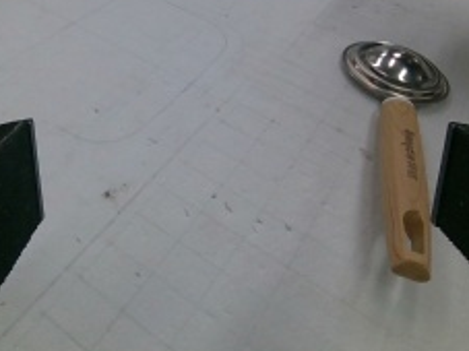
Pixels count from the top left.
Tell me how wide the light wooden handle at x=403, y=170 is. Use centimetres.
2.0
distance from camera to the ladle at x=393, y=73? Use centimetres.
30.7
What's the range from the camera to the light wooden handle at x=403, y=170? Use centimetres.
22.0
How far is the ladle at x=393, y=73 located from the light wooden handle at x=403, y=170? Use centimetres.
10.8
